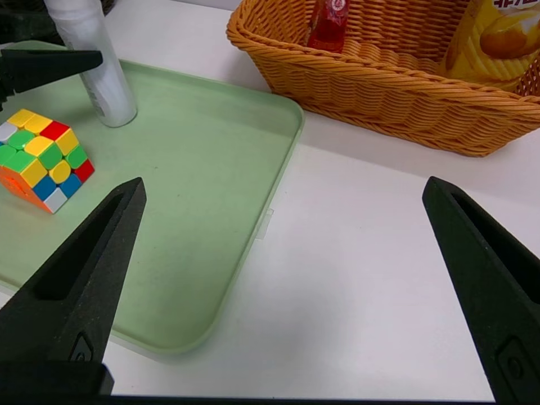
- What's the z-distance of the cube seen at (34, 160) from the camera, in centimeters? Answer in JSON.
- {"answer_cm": 26.6}
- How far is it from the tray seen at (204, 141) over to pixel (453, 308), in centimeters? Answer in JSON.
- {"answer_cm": 26.0}
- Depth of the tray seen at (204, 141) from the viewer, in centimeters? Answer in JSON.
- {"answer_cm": 36.5}
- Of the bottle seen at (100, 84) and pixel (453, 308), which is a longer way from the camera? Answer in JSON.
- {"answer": "bottle seen at (100, 84)"}
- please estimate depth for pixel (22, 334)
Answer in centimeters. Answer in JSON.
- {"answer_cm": 6.5}
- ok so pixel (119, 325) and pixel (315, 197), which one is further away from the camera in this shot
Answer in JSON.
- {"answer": "pixel (315, 197)"}
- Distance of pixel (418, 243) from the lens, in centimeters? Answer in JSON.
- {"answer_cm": 30.6}
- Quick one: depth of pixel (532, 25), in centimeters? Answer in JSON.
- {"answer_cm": 28.1}
